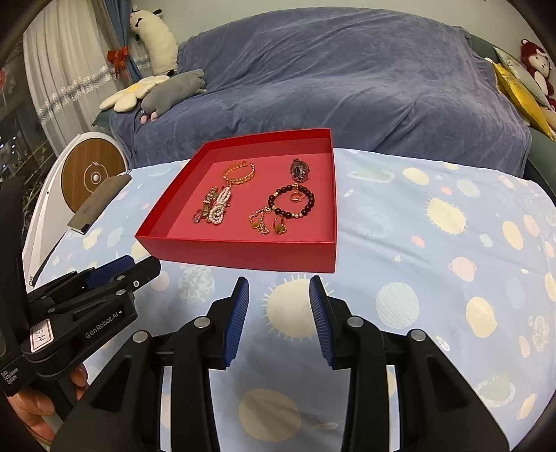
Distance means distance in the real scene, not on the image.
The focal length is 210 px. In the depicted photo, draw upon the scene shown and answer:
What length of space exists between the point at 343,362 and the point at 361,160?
0.33 metres

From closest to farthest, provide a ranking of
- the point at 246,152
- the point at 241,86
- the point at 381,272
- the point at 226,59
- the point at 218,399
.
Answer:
the point at 218,399 → the point at 381,272 → the point at 246,152 → the point at 241,86 → the point at 226,59

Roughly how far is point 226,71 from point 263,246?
4.450ft

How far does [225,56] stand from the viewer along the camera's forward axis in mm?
1047

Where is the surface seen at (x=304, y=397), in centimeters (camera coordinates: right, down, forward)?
(2.1, 13.7, 13.0)

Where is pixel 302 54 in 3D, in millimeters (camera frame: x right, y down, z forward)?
(125, -884, 838)

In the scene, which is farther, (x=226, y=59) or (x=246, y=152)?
(x=226, y=59)

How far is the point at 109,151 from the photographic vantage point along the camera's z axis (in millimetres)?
881

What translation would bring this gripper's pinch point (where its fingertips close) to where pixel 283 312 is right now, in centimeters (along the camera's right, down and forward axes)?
(0.3, 4.4, 5.9)

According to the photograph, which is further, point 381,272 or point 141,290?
point 141,290

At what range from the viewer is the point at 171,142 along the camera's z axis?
0.91 meters

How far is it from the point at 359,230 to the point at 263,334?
15.2cm

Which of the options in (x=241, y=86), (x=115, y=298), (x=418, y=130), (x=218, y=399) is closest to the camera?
(x=115, y=298)

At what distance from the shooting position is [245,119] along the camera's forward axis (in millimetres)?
770

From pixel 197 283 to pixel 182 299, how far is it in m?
0.03

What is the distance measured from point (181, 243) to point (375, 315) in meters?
0.21

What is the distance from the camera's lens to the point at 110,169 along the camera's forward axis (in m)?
0.91

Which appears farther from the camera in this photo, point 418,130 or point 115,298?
point 418,130

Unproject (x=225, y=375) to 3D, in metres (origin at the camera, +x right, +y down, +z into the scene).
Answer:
(-0.047, 0.133, 0.151)

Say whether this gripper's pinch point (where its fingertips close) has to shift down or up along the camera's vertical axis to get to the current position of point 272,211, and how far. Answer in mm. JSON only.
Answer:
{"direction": "up", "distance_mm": 56}

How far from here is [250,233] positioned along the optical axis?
263mm

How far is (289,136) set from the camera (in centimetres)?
34.7

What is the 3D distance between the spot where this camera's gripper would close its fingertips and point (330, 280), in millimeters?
89

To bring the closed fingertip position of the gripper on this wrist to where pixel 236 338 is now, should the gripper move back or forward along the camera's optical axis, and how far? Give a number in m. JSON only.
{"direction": "back", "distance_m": 0.049}

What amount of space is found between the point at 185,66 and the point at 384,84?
1343 millimetres

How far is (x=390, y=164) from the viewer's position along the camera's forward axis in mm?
309

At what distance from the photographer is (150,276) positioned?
0.499 ft
